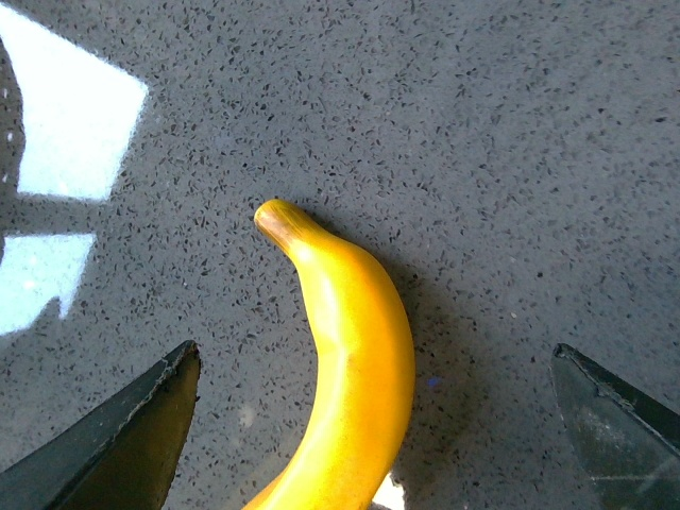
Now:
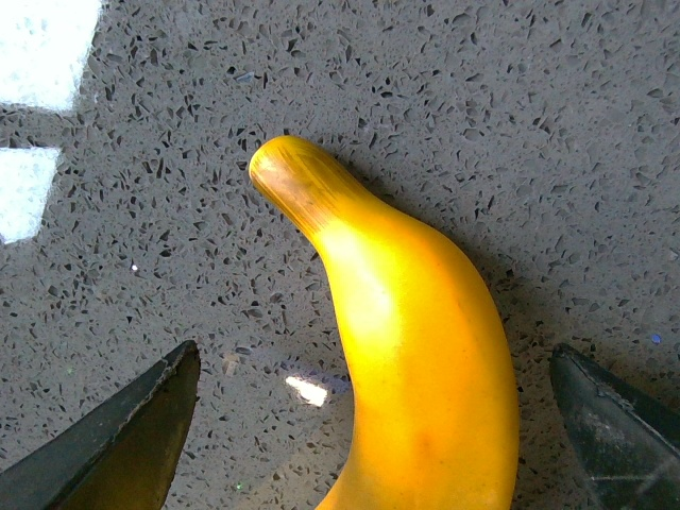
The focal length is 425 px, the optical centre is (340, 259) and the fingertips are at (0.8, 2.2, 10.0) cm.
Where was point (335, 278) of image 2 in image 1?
[306, 287]
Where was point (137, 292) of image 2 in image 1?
[185, 299]
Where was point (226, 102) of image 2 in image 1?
[242, 182]
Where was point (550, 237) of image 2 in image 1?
[437, 252]
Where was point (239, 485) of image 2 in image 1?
[249, 437]
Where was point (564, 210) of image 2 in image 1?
[443, 235]
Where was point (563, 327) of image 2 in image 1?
[454, 310]
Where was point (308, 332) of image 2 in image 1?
[293, 321]
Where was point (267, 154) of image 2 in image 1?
[264, 209]
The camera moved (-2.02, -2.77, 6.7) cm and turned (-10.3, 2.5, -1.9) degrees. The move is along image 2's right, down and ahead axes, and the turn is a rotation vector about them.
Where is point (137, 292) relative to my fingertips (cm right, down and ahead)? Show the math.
In image 1: (185, 299)
Lens distortion: small
With the camera's turn undone = (185, 299) rotated by (10.3, -2.5, 1.9) degrees = (164, 217)
Parallax in y = 217 − 292 = -75 px
Pixels from centre = 217 − 259 = -42 px
Depth = (focal length × move down − pixels from centre × move ahead) / parallax = (425 × (-2.77) − (-42) × 6.7) / (-75) = (-1177.25 − (-281.4)) / (-75) = -895.85 / (-75) = 11.9 cm
Right of the camera = (x − centre x) × depth / focal length = (137 − 340) × 11.9 / 425 = -5.7 cm
Down from the camera = (y − centre y) × depth / focal length = (292 − 259) × 11.9 / 425 = 0.9 cm
From the fingertips = (right, down, depth) − fingertips = (-5.7, 0.9, 11.9) − (0.8, 2.2, 10.0) = (-6.5, -1.3, 1.9) cm
Between the fingers? no
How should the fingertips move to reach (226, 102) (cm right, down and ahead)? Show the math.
In image 1: (242, 182)
Lens distortion: small
With the camera's turn undone = (242, 182) rotated by (10.3, -2.5, 1.9) degrees = (221, 94)
Parallax in y = 94 − 102 = -8 px, too small to triangulate
Depth ≈ 10.4 cm
Right of the camera = (x − centre x) × depth / focal length = (226 − 340) × 10.4 / 425 = -2.8 cm
Down from the camera = (y − centre y) × depth / focal length = (102 − 259) × 10.4 / 425 = -3.8 cm
From the fingertips = (right, down, depth) − fingertips = (-2.8, -3.8, 10.4) − (0.8, 2.2, 10.0) = (-3.6, -6.0, 0.4) cm
Between the fingers? no
